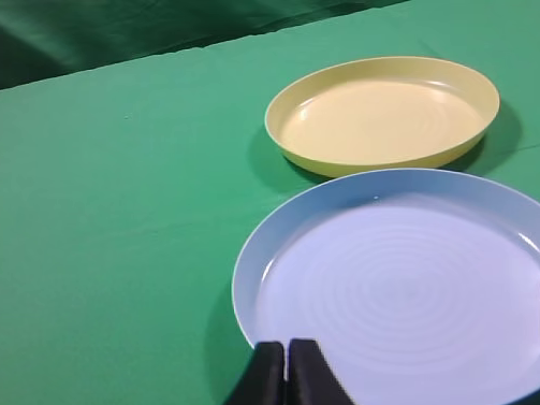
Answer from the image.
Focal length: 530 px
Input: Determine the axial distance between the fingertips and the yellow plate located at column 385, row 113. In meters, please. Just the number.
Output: 0.40
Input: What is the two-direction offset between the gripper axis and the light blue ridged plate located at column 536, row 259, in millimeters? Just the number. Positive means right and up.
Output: [148, -50]
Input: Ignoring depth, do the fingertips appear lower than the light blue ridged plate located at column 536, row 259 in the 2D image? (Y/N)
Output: Y.
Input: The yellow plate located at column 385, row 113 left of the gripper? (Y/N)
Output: N.
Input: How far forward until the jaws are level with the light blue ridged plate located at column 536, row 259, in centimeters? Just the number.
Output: 19
